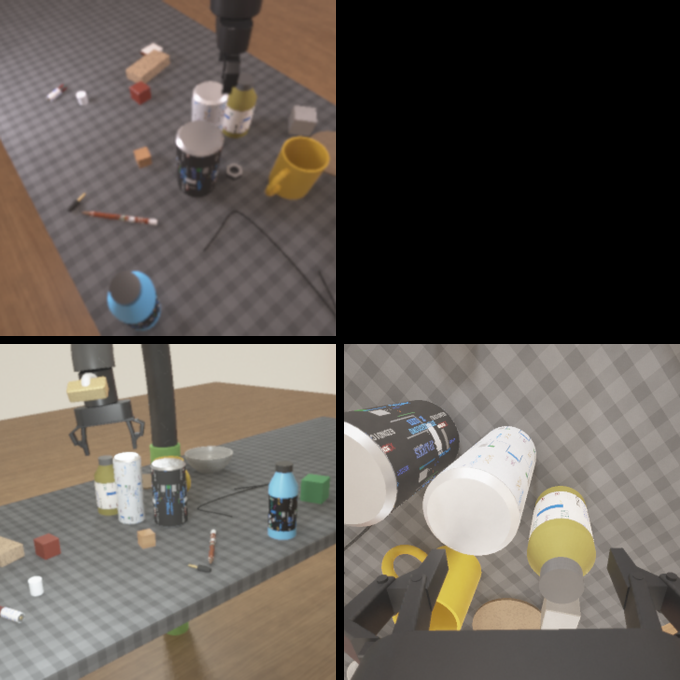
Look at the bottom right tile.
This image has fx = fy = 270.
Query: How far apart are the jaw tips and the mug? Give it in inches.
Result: 5.8
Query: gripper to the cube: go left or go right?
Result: right
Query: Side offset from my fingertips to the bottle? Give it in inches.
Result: right 0.9
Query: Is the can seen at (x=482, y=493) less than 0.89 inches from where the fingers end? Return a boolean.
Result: false
